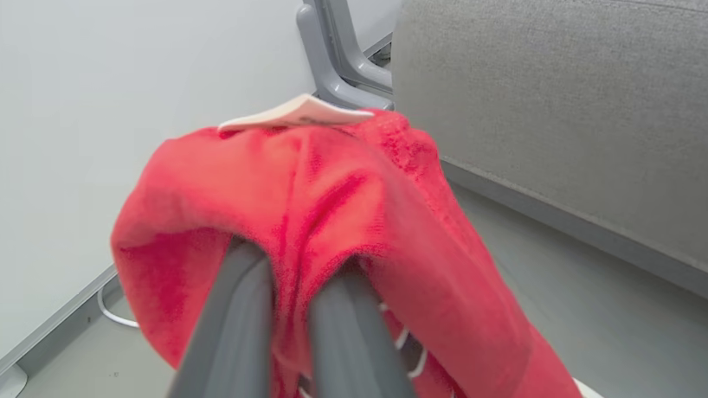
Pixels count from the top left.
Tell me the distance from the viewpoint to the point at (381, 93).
31.0 inches

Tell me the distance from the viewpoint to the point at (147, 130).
21.5 inches

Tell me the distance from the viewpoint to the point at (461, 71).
17.3 inches

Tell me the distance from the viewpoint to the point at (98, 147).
19.8 inches

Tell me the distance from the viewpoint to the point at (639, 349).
19.4 inches

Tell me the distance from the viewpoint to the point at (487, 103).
17.4 inches

